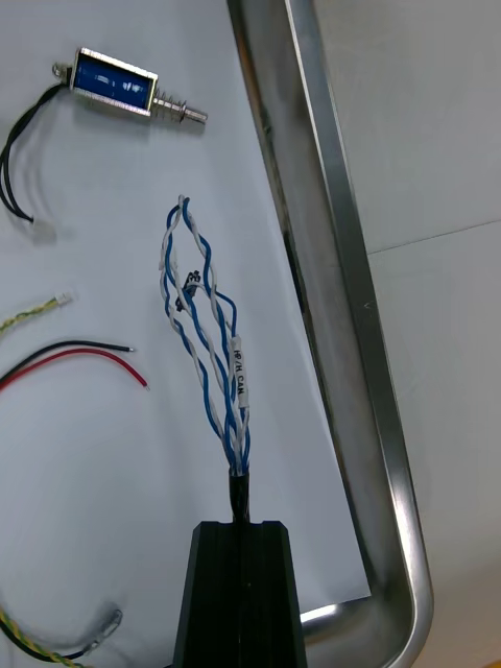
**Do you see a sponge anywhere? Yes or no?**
No

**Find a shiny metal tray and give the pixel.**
<335, 262>

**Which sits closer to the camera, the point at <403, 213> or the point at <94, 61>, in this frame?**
The point at <94, 61>

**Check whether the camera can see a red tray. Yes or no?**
No

